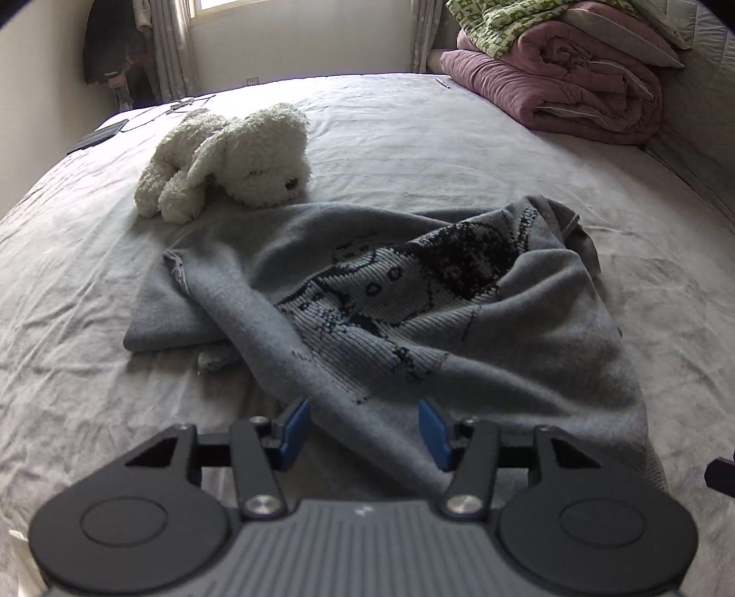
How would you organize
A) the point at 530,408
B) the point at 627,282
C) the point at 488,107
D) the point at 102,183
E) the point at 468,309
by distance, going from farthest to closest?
the point at 488,107 > the point at 102,183 > the point at 627,282 > the point at 468,309 > the point at 530,408

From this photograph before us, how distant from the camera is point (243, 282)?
255mm

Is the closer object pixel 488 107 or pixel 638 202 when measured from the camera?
pixel 638 202

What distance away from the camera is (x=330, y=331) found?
246mm

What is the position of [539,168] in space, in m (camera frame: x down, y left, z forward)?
(-0.255, -0.291, 0.471)

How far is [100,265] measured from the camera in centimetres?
33.0

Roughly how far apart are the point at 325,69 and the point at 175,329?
7.253ft

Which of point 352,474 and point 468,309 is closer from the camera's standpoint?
point 352,474

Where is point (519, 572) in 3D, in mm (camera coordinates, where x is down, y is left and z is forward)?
(40, -25, 40)

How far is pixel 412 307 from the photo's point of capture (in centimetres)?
27.4

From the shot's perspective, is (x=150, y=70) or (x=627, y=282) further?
(x=150, y=70)

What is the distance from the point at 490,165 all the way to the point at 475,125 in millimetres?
230

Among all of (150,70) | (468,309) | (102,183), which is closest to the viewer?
(468,309)

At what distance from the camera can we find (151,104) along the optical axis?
1641 millimetres

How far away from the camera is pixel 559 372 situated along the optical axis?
0.676ft

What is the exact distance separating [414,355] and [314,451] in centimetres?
9.0

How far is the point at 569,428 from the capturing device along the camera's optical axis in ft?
0.600

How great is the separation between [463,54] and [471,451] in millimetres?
1195

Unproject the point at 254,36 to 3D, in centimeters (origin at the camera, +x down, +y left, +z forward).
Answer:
(-181.5, 69.1, 152.8)

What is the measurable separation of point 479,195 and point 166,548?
450 mm

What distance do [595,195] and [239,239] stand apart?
51.1 centimetres

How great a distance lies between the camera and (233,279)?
252mm

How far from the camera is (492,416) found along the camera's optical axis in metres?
0.208
